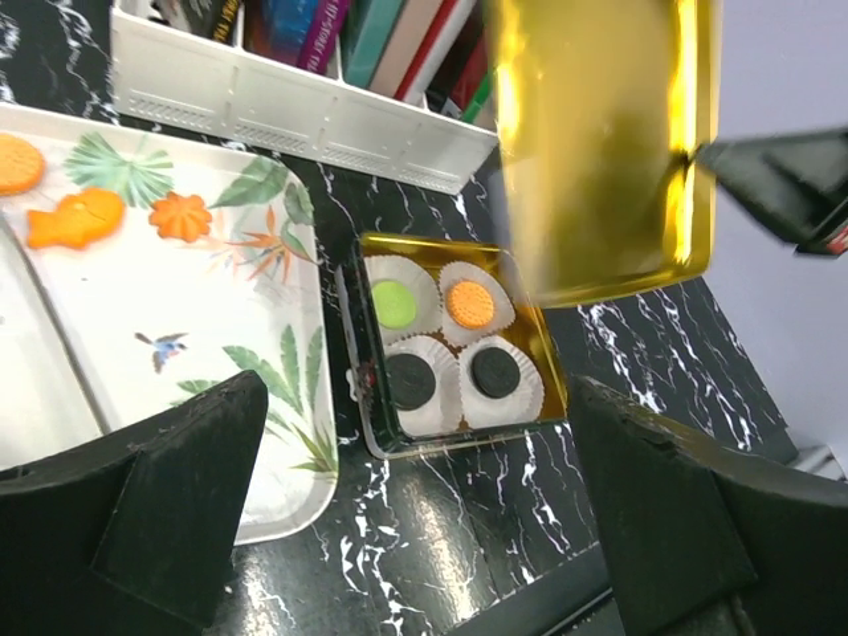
Taking the orange cookie seen at (21,162) as the reference point, is the green cookie seen at (395,308) to the right or to the left in the picture? -> right
After the gripper moves 8.3 cm in its pointing direction, are the fingertips short of the point level with the gold tin seen at (607,82)? Yes or no? -> yes
From the gold tin seen at (607,82), is the gripper toward the right or left edge of the image? -> left
Is 10 cm forward too far, in the sense that the gripper's fingertips would go past the green cookie seen at (395,308)? Yes or no? -> no
